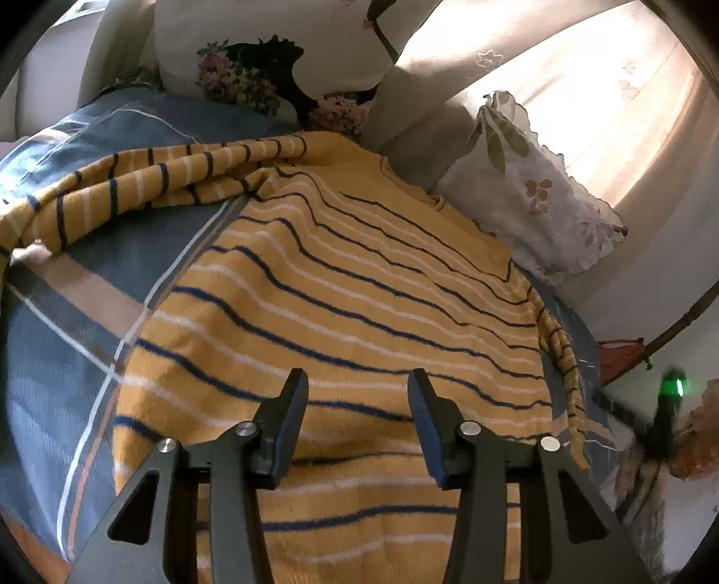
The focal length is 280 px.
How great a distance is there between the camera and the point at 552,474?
0.050 m

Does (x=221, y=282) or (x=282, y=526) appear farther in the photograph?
(x=221, y=282)

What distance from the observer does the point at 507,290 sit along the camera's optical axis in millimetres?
353

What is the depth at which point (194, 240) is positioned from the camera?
16.5 centimetres

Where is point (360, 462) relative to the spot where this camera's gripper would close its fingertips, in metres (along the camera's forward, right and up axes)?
(0.000, 0.000, -0.053)

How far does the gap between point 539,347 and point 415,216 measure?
0.277 metres

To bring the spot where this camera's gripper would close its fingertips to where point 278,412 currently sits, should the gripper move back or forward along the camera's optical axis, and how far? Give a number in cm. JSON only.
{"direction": "back", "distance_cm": 4.7}

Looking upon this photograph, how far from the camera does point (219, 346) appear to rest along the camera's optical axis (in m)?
0.132

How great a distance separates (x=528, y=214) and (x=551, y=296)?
0.791 feet

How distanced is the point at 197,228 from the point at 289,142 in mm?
139

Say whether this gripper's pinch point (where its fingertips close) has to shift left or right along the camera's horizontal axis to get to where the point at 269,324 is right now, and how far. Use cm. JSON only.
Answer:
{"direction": "left", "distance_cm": 5.5}

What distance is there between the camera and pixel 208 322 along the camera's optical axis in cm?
12.9

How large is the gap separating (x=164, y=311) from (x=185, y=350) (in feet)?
0.097

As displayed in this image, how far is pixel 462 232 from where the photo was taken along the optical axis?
1.183 feet

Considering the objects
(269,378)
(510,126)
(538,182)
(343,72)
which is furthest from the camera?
(538,182)

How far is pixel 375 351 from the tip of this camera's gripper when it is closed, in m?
0.059

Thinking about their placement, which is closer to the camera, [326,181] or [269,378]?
[269,378]

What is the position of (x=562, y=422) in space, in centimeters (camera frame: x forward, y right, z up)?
(28.1, 28.4, -17.0)

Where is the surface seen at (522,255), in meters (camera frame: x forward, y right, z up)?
(0.512, 0.347, 0.098)

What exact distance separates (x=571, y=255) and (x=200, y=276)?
68.2 cm

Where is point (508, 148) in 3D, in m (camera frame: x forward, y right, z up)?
(0.344, 0.236, 0.242)

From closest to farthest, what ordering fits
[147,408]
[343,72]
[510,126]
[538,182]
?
[147,408] < [343,72] < [510,126] < [538,182]

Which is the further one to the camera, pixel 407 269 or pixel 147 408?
pixel 407 269

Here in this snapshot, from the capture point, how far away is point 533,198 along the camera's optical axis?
0.402 metres

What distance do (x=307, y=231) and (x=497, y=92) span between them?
1.200 feet

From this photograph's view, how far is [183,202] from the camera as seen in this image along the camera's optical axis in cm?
17.3

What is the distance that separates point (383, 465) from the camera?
0.132 metres
